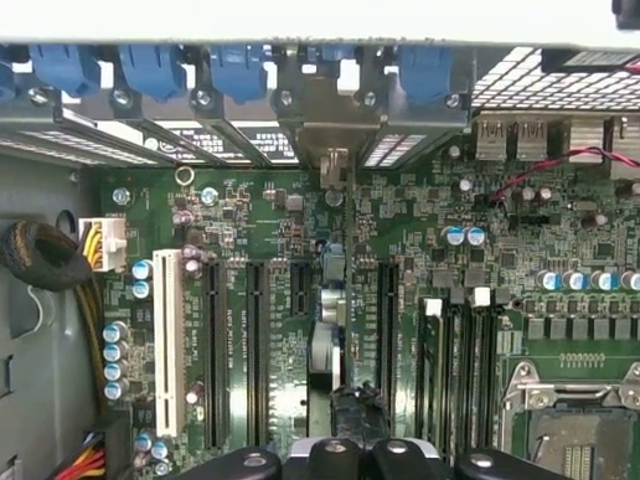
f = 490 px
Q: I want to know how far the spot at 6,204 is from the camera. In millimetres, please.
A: 177 mm
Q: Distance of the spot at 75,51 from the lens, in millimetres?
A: 107 mm
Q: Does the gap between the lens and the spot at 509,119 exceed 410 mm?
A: no
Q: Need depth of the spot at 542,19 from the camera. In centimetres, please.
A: 7.9 cm
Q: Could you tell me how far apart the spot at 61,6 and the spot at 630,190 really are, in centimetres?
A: 23.0 cm
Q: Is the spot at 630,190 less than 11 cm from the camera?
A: no
